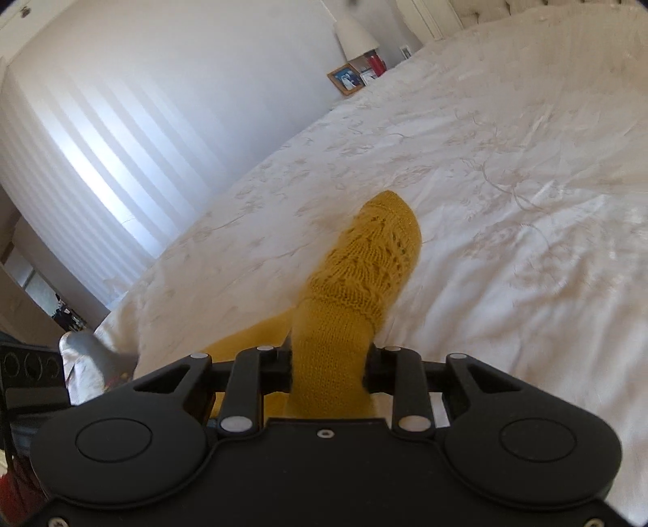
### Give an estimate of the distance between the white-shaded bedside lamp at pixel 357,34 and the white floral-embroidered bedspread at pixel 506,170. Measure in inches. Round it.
Approximately 56 inches.

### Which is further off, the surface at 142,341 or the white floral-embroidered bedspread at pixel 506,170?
The surface at 142,341 is the more distant one.

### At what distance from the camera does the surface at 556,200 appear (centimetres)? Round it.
Roughly 24 centimetres.

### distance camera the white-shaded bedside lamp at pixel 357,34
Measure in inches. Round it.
48 inches, roughly.

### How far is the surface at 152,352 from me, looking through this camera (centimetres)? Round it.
It's about 49 centimetres away.

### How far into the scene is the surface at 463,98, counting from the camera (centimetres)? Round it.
Approximately 51 centimetres.

